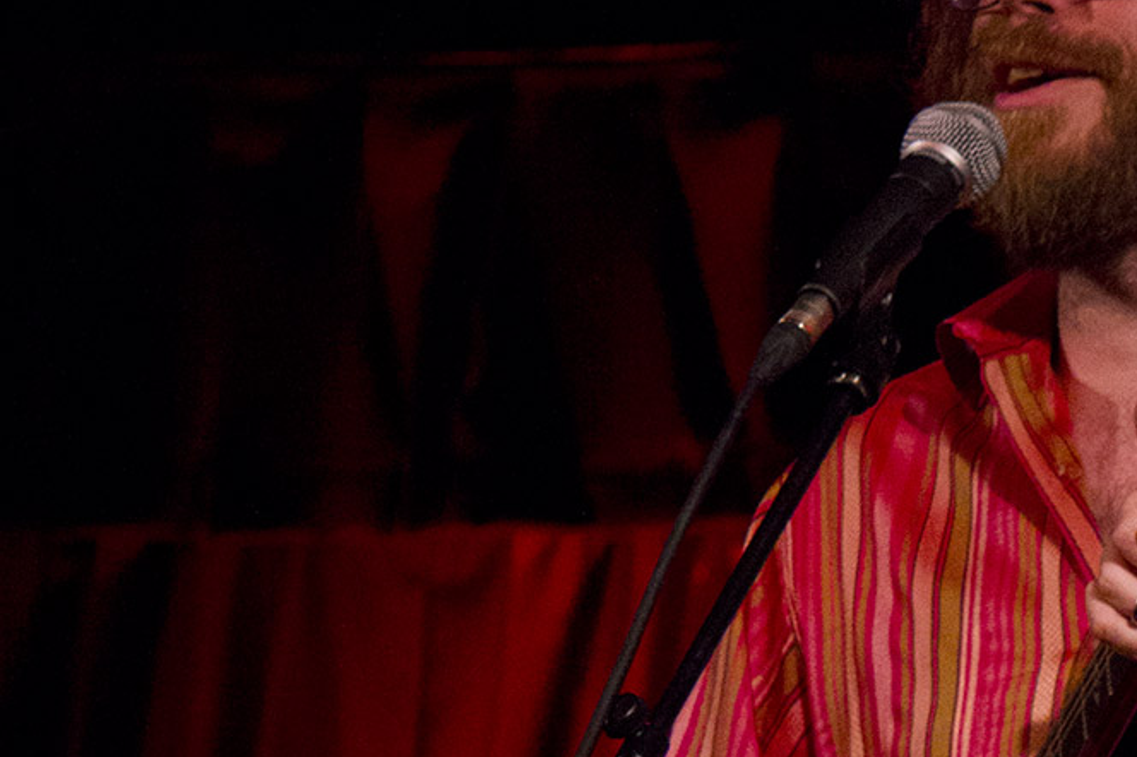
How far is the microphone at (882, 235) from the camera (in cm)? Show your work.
Opposite edges: (964, 100), (771, 384)
Real size parallel to the image plane ≈ 16.4 cm
Apparent size = √((964 - 771)² + (384 - 100)²) = 343 px
Focal length ≈ 7980 px
Distance from the camera = focal length · real size / apparent size = 7980 · 16.4 / 343 = 381.6 cm
